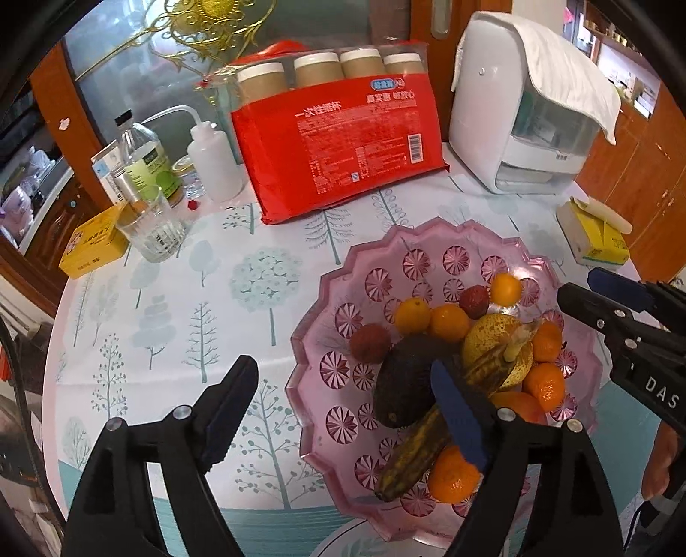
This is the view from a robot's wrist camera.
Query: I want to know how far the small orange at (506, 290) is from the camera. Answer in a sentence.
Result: The distance between the lens and the small orange at (506, 290) is 211 mm.
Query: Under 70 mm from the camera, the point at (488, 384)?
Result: no
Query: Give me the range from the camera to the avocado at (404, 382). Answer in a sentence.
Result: The estimated depth of the avocado at (404, 382) from the camera is 178 mm.
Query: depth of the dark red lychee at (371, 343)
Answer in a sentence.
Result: Along the camera's viewing axis, the dark red lychee at (371, 343) is 205 mm out.
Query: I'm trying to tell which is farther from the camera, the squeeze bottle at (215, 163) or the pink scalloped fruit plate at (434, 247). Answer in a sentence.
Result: Between the squeeze bottle at (215, 163) and the pink scalloped fruit plate at (434, 247), the one lying at greater depth is the squeeze bottle.
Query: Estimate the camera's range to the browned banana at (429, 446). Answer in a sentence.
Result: From where the picture was taken, the browned banana at (429, 446) is about 150 mm away.
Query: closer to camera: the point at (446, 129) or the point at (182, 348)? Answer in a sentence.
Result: Of the point at (446, 129) and the point at (182, 348), the one in front from the camera's view is the point at (182, 348).
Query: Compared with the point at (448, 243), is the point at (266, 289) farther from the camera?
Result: yes
